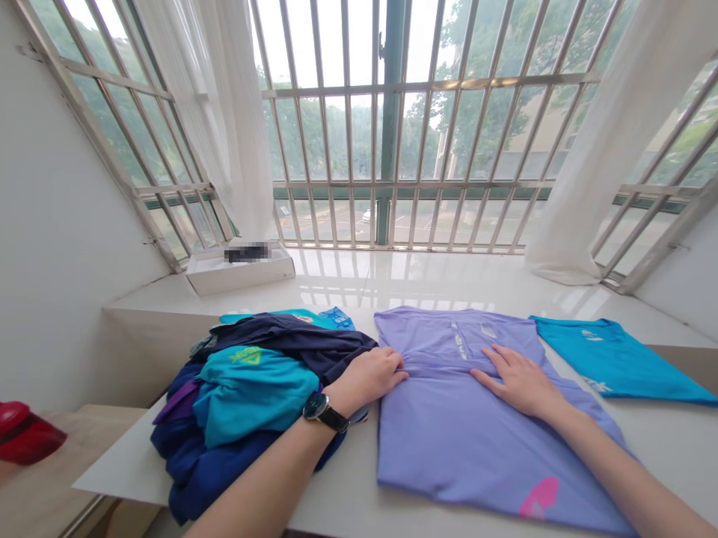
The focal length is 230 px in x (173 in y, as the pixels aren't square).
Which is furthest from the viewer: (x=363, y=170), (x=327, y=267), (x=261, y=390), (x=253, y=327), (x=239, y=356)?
(x=327, y=267)

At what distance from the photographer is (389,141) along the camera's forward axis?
0.976 meters

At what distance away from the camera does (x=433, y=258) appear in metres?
1.229

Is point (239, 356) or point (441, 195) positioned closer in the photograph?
point (239, 356)

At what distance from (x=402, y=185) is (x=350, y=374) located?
980 millimetres

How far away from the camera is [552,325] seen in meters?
0.534

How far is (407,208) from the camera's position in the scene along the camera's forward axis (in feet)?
3.533

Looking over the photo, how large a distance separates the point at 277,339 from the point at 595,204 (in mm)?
1164

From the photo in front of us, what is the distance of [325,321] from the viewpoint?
1.756ft

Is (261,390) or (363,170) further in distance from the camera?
(363,170)

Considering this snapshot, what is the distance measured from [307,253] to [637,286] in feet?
4.469

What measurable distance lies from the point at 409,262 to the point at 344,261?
0.372 meters

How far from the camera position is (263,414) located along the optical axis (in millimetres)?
308

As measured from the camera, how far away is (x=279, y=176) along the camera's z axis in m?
1.035

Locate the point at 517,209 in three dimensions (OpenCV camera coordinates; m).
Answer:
(0.713, -0.354, 1.023)

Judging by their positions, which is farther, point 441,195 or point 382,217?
point 382,217

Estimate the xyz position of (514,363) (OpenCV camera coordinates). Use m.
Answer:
(0.284, 0.227, 0.419)

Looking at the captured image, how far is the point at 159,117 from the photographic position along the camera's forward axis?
2.826 ft

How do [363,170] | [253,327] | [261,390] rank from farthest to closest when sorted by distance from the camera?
1. [363,170]
2. [253,327]
3. [261,390]

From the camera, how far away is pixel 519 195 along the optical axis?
3.254ft

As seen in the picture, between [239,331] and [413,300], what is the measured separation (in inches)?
47.65

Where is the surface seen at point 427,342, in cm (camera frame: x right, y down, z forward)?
(15.0, 21.1, 49.9)

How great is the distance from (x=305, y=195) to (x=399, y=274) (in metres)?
0.753
